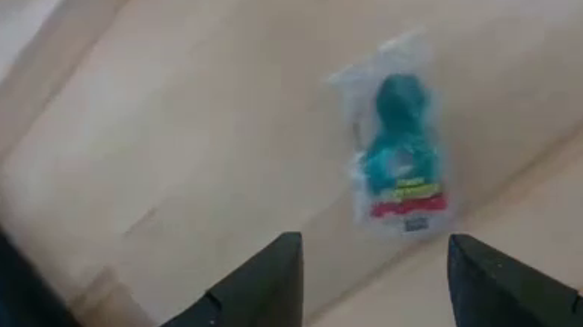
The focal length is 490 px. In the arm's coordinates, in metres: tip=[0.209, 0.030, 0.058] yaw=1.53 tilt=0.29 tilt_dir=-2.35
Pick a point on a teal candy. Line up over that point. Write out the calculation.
Teal candy: at (396, 153)
Where the gripper would land: (402, 197)
Offset right in the picture ≈ -0.003 m
Offset up in the picture ≈ 0.016 m
Picture right, in the arm's axes = (cos(yaw), sin(yaw)) = (cos(1.53), sin(1.53)) = (0.041, 0.999)
Picture up, in the arm's axes = (-sin(yaw), cos(yaw)) = (-0.999, 0.041)
Move = offset right × picture right + offset up × picture up = -0.003 × (0.041, 0.999) + 0.016 × (-0.999, 0.041) = (-0.016, -0.002) m
Goal = tip + move = (0.209, 0.030) + (-0.016, -0.002) = (0.193, 0.028) m
Length of the move = √((-0.016)² + (-0.002)²) = 0.016 m
Already lined up (within 0.02 m)? 0.016 < 0.02, so yes
